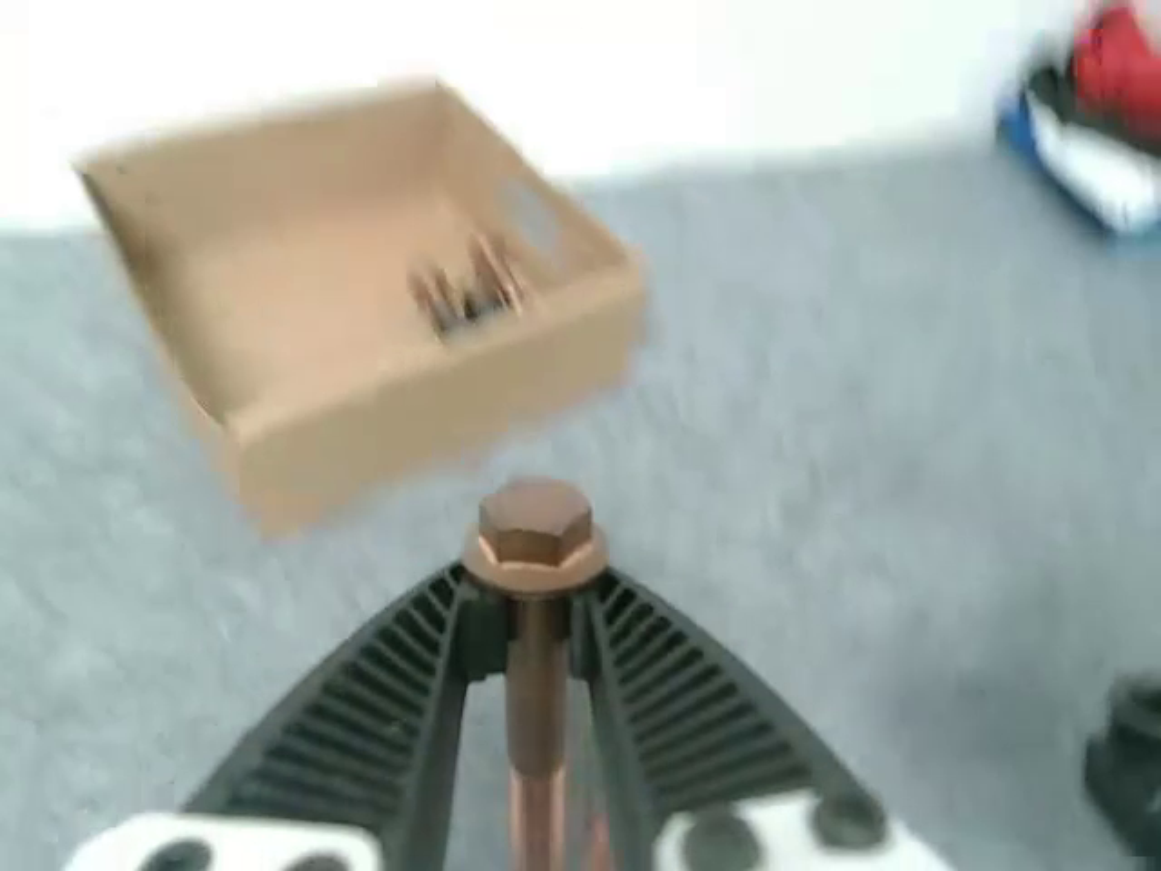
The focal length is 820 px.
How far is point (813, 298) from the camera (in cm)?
48.3
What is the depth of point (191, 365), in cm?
38.4
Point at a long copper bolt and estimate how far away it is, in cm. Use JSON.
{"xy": [534, 548], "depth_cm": 11.9}
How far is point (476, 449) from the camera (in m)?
0.376
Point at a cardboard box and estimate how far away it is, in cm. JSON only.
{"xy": [273, 234], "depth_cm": 45.0}
